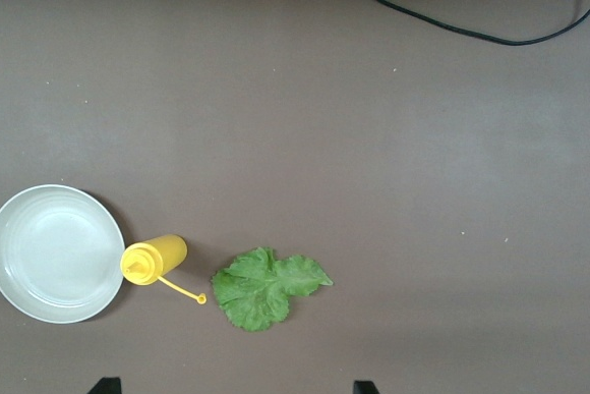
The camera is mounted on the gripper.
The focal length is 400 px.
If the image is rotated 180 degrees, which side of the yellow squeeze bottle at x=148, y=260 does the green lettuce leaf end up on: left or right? left
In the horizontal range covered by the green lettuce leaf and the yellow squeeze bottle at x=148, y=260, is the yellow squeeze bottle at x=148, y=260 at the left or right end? left
